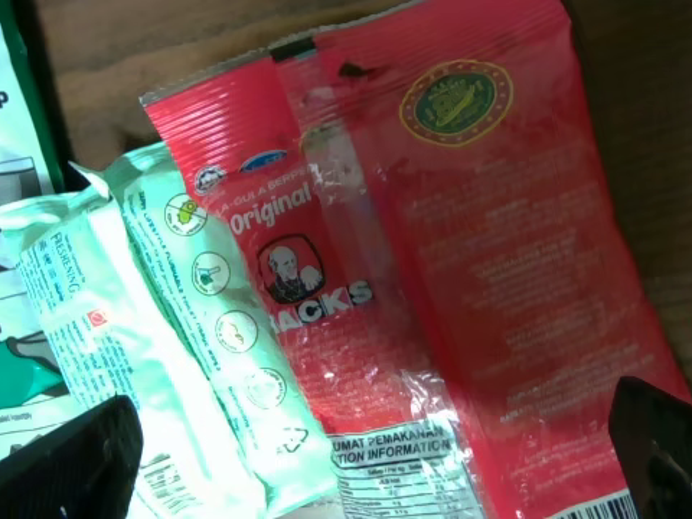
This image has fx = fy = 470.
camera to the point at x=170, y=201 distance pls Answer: 0.139 m
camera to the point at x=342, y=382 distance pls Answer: 0.123 m
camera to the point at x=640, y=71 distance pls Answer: 0.123 m
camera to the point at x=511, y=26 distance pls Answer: 0.115 m
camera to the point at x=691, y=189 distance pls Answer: 0.122 m
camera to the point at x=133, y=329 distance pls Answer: 0.146 m
